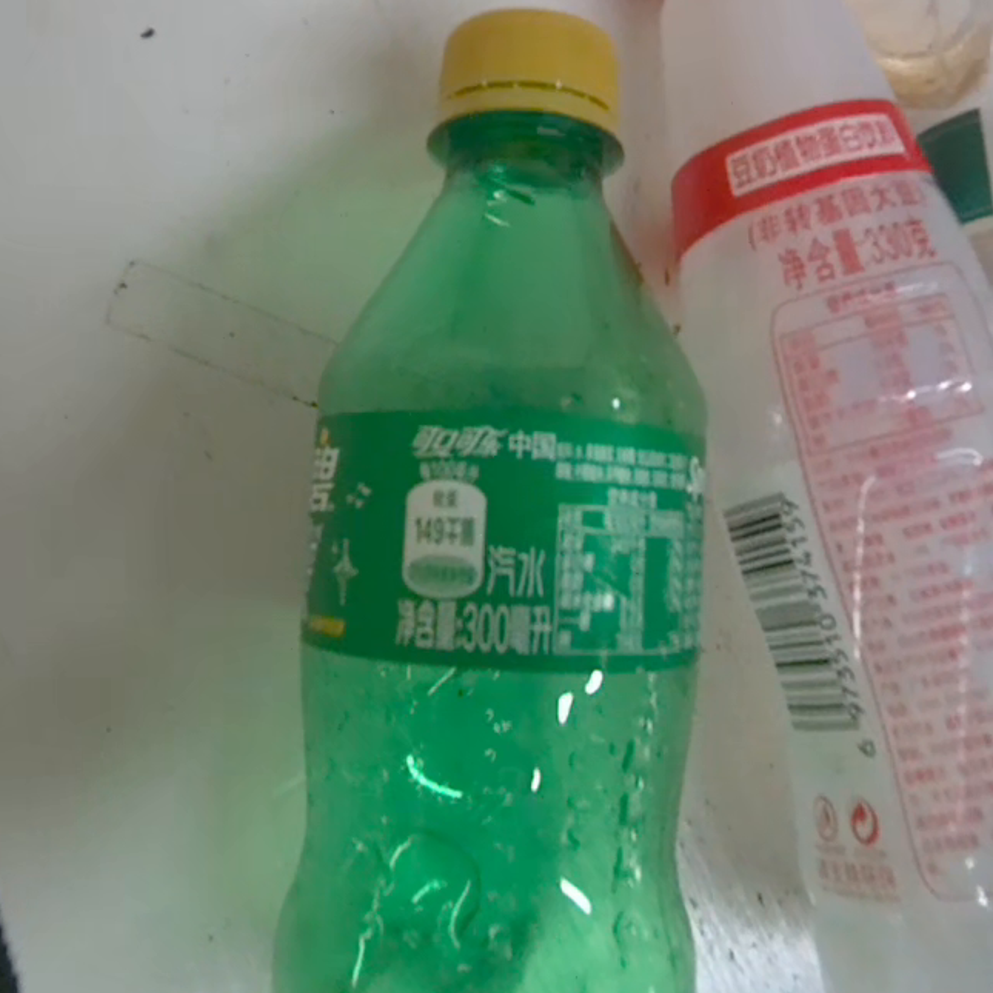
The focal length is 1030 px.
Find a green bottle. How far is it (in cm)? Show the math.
Pixel: (482, 950)
Endpoints: (303, 622), (698, 642)
Span in the image = sqrt((698 - 303)^2 + (642 - 622)^2) = 396 px
Actual span: about 5.5 cm
Depth = focal length * actual span / span in the image = 1030 * 5.5 / 396 = 14.3 cm
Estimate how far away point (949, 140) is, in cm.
19.2
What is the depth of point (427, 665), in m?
0.134
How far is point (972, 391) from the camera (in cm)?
15.8
